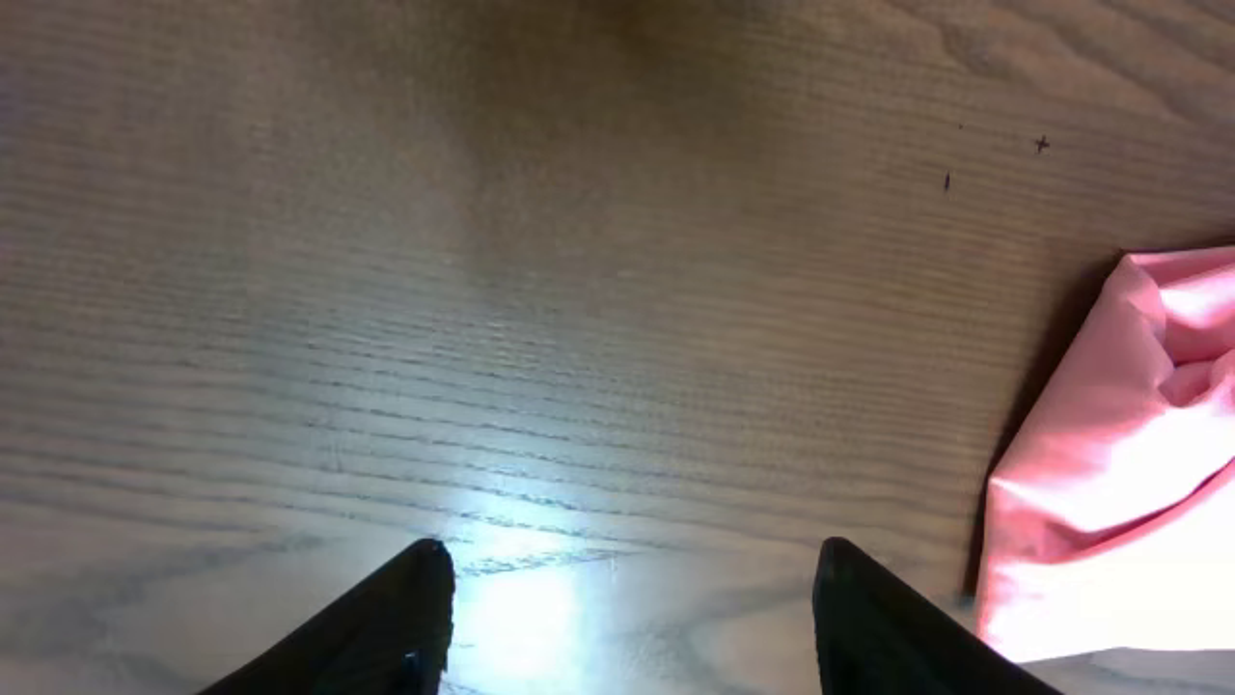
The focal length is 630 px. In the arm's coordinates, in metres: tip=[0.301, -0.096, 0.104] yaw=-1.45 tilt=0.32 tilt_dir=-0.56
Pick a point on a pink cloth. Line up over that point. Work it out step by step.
Pink cloth: pixel (1108, 562)
Spot straight below the gripper: (546, 381)
Offset right in the image ≈ 0.213 m
Offset up in the image ≈ -0.076 m
Image right, in the arm's axes = (cos(yaw), sin(yaw)) = (cos(-1.45), sin(-1.45)) = (0.121, -0.993)
Image up, in the arm's axes = (-sin(yaw), cos(yaw)) = (0.993, 0.121)
Move = offset right × image right + offset up × image up = 0.213 × (0.121, -0.993) + (-0.076) × (0.993, 0.121) = (-0.050, -0.221) m
Target = tip + move = (0.301, -0.096) + (-0.050, -0.221) = (0.251, -0.317) m
Length of the move = √((-0.050)² + (-0.221)²) = 0.227 m
Lined up to begin with (within 0.02 m)? 0.227 ≥ 0.02, so no
